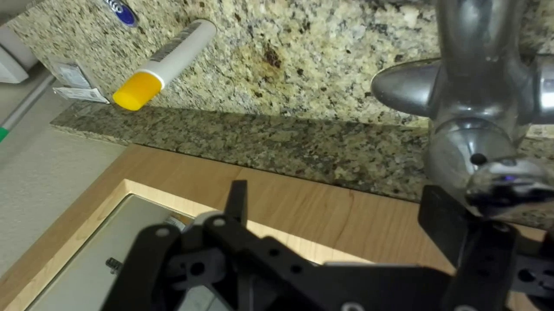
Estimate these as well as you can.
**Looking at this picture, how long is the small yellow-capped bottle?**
About 12 centimeters

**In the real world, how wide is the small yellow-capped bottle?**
About 3 centimeters

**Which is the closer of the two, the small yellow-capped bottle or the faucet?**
The faucet

